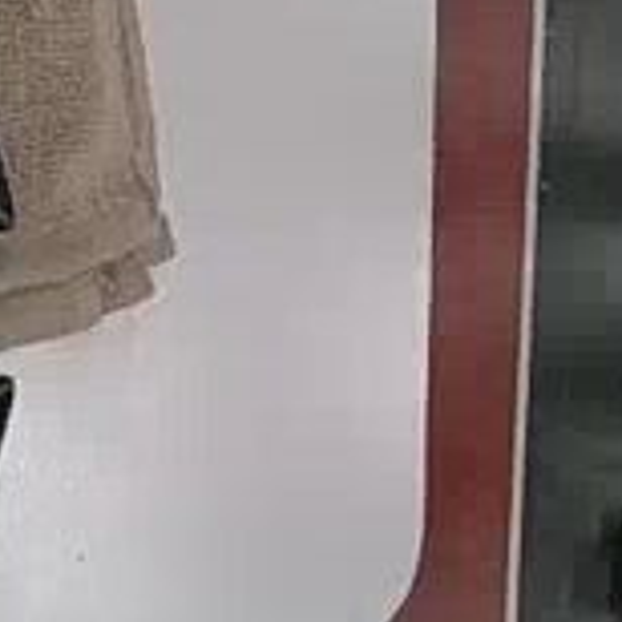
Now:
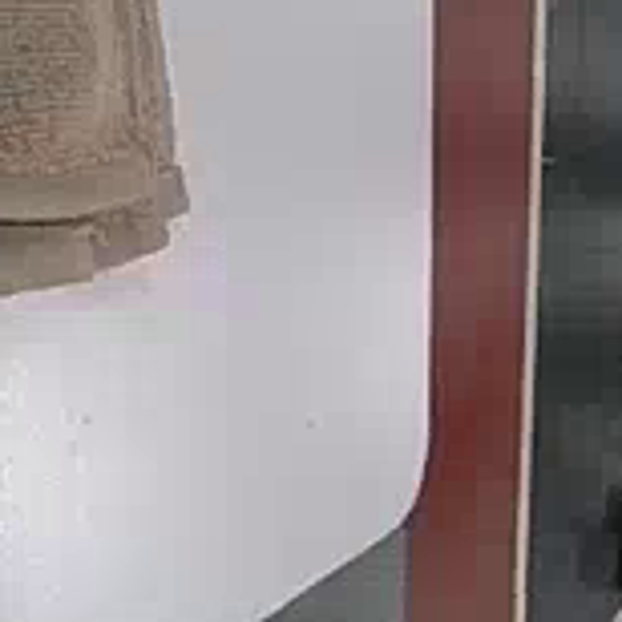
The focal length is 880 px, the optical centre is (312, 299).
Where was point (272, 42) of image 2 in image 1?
[274, 150]
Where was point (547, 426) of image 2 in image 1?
[540, 451]
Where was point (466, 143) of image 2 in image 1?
[463, 170]
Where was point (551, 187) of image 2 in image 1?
[546, 213]
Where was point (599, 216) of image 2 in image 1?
[595, 239]
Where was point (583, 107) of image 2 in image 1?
[579, 129]
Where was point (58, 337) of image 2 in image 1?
[54, 476]
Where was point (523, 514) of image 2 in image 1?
[514, 541]
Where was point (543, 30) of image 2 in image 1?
[540, 57]
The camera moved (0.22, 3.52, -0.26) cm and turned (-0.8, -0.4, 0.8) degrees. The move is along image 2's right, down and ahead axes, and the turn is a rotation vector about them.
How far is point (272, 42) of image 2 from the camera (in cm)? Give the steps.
In image 1: (274, 150)
Lens distortion: small
Without the rotation = (274, 150) rotated by (0.8, 0.4, -0.8) degrees = (278, 138)
Shift in y = 138 - 42 = 96 px
Pixels from centre = 138 - 299 = -161 px
Depth = (focal length * move down - pixels from centre * move ahead) / shift = (880 * 3.52 - (-161) * (-0.26)) / 96 = (3097.6 - 41.86) / 96 = 3055.74 / 96 = 31.8 cm
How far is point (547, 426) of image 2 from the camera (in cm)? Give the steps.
In image 1: (540, 451)
Lens distortion: small
Without the rotation = (540, 451) rotated by (0.8, 0.4, -0.8) degrees = (548, 435)
Shift in y = 435 - 426 = 9 px, too small to triangulate
Estimated depth: about 318.4 cm
